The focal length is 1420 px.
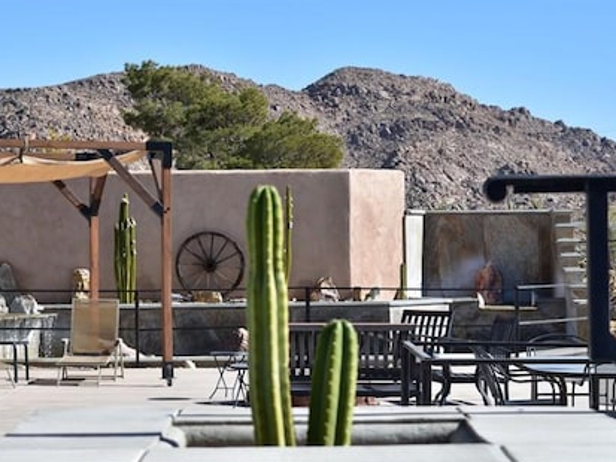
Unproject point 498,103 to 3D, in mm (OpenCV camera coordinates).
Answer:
(9779, -6537, 72845)

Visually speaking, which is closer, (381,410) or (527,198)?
(381,410)

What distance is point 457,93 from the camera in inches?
2848

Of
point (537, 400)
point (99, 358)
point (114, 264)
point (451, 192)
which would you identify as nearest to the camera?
point (537, 400)

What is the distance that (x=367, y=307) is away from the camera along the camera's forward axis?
14968 mm

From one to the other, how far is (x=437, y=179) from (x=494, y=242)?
41420mm

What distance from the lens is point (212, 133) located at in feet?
151

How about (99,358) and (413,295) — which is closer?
(99,358)

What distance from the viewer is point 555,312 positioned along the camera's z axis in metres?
17.8

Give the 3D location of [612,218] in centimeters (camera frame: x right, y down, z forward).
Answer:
(915, -38, 4293)

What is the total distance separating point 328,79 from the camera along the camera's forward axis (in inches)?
2901

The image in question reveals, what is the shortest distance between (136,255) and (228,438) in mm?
14293

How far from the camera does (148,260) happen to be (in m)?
18.6

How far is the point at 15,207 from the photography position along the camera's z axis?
1861cm

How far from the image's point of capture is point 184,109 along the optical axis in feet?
153

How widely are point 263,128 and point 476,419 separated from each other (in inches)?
1701

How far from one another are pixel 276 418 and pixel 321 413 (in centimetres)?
14

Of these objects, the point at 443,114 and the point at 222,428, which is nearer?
the point at 222,428

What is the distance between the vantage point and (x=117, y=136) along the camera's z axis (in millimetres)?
60766

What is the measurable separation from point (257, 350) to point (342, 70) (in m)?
71.1

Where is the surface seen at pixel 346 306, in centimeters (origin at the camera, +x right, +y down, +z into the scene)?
(41, 79, 1497)

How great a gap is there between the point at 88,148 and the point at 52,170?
0.96 meters

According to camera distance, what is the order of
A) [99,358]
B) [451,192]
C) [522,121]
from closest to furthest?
[99,358] → [451,192] → [522,121]
